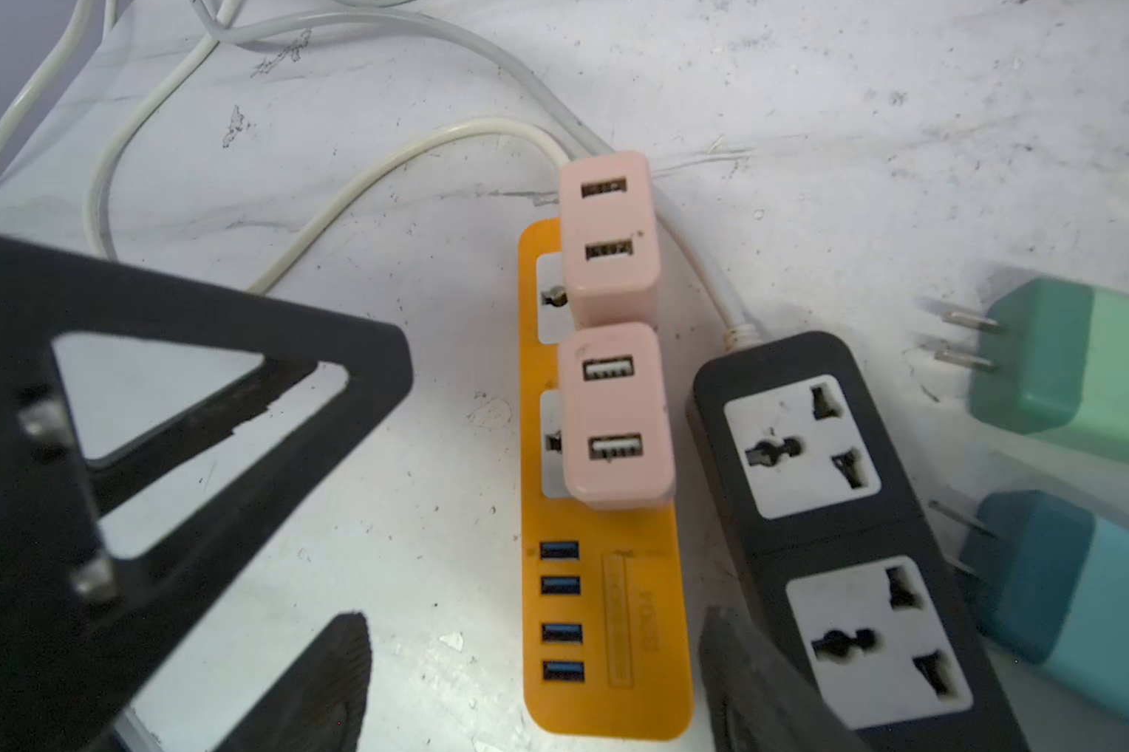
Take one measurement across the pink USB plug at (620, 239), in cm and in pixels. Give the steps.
Actual size ≈ 2.5 cm
Endpoints: (562, 244), (657, 237)
Apparent size = √((657 − 562)² + (244 − 237)²) = 95 px
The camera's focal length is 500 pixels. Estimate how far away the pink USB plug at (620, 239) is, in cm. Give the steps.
Depth = focal length × actual size ÷ apparent size = 500 × 2.5 ÷ 95 = 13.2 cm
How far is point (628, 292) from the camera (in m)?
0.129
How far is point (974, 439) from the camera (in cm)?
16.5
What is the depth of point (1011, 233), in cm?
18.0
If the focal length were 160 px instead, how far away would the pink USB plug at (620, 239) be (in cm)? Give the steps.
Depth = focal length × actual size ÷ apparent size = 160 × 2.5 ÷ 95 = 4.2 cm
